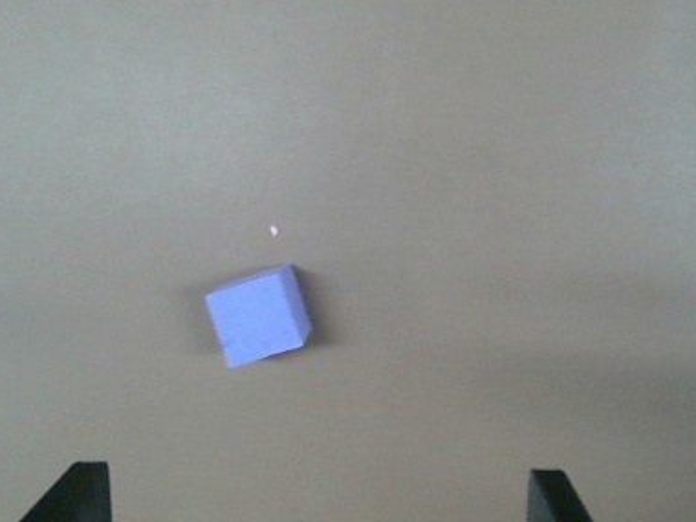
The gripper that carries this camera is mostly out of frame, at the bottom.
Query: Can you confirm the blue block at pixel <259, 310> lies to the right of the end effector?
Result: no
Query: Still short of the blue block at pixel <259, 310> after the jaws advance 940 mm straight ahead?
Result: no
